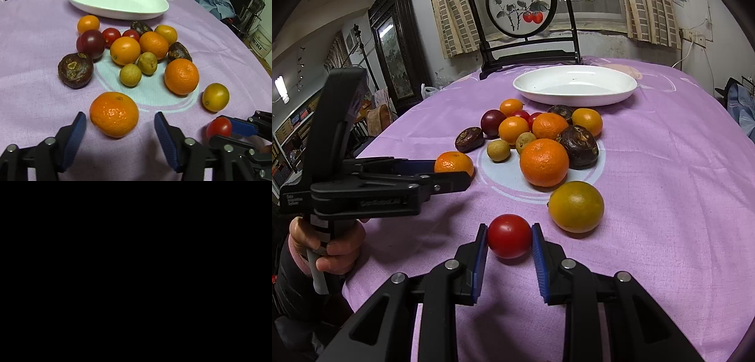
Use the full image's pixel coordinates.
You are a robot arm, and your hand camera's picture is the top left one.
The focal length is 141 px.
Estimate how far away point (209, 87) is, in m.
0.154
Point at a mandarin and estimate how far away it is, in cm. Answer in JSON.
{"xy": [113, 113], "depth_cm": 10.7}
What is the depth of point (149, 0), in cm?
35.6
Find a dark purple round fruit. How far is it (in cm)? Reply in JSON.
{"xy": [91, 44], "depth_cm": 16.4}
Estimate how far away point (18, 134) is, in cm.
10.4
